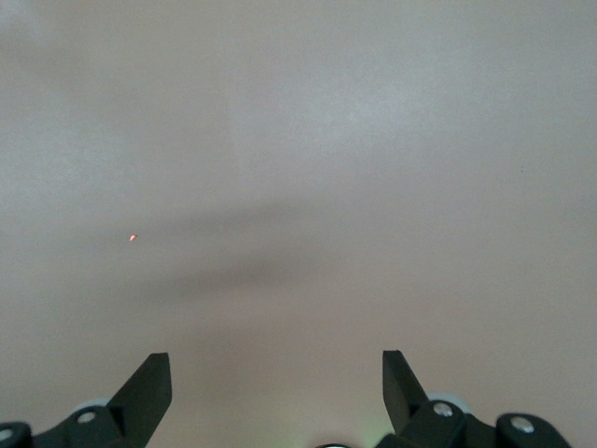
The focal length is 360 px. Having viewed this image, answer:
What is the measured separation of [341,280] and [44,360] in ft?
1.956

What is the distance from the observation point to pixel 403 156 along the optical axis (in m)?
0.603

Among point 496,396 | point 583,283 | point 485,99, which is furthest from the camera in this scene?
point 496,396

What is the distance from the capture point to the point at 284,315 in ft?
2.177

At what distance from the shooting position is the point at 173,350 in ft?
2.238

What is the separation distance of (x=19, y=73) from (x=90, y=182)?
0.205 metres

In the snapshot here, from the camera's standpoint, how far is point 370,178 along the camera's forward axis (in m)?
0.611

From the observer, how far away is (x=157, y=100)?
0.594 m

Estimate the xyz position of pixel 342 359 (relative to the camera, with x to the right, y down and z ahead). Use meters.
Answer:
(0.079, 0.253, 0.678)

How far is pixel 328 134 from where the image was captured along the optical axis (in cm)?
59.9

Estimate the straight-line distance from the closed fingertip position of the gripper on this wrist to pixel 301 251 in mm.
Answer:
476

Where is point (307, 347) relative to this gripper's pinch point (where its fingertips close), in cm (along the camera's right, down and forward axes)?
(2.3, 16.9, 51.1)

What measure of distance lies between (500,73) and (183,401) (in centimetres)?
81.7

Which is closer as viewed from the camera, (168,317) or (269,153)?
(269,153)

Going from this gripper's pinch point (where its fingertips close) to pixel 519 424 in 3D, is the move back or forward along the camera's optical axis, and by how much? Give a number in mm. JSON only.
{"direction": "back", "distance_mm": 69}

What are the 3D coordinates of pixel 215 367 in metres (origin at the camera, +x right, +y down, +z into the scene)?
(-0.162, 0.271, 0.687)

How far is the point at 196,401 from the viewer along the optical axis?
70.3 centimetres

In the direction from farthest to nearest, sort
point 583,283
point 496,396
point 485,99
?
point 496,396 → point 583,283 → point 485,99

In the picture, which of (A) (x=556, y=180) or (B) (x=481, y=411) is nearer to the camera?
(A) (x=556, y=180)

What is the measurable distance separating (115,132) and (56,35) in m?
0.172

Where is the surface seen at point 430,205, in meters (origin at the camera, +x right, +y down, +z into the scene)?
(0.222, -0.034, 0.617)

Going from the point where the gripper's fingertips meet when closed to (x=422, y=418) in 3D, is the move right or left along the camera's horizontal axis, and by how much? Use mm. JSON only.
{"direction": "right", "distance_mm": 45}

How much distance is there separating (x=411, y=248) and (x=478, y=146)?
0.203 m

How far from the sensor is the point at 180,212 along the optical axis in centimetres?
63.0

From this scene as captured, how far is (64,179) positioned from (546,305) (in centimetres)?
88.5

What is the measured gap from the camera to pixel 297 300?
2.156 ft
